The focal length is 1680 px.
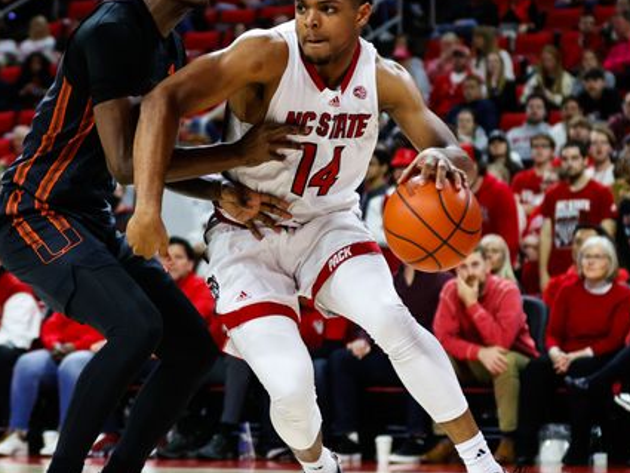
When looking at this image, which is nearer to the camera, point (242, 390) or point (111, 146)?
point (111, 146)

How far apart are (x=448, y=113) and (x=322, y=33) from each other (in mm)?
8401

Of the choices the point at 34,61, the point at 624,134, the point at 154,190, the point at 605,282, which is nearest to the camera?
the point at 154,190

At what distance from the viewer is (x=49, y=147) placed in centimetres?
452

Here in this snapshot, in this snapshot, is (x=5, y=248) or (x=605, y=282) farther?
(x=605, y=282)

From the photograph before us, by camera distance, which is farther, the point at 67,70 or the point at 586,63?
the point at 586,63

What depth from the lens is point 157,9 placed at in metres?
4.56

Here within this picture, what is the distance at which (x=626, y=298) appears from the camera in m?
9.03

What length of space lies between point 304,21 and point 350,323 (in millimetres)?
5459

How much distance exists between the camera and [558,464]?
8876 mm

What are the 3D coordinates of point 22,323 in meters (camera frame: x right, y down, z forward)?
(-1.83, 0.55, 10.45)

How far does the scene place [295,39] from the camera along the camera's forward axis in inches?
174

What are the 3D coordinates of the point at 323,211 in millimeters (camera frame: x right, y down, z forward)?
(24, -68, 4533)

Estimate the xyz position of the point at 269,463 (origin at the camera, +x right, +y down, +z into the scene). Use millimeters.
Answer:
(-257, 1267, 9374)

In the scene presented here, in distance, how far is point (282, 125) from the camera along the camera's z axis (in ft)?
14.3

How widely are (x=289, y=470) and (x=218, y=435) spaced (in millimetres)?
1268

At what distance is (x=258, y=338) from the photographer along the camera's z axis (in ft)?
14.4

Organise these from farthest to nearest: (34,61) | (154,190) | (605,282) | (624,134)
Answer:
(34,61)
(624,134)
(605,282)
(154,190)

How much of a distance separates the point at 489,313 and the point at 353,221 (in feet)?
15.2

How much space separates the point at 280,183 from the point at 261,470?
4.34 m

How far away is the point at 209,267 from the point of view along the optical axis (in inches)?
183

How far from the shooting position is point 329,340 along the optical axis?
9733mm

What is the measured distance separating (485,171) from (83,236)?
6007mm
